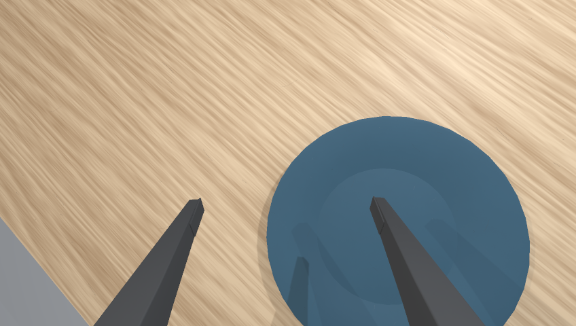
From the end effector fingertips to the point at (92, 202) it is 27.1 centimetres.
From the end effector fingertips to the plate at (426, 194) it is 15.5 centimetres.
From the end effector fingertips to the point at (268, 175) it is 10.7 centimetres.
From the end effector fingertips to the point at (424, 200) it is 15.3 centimetres.
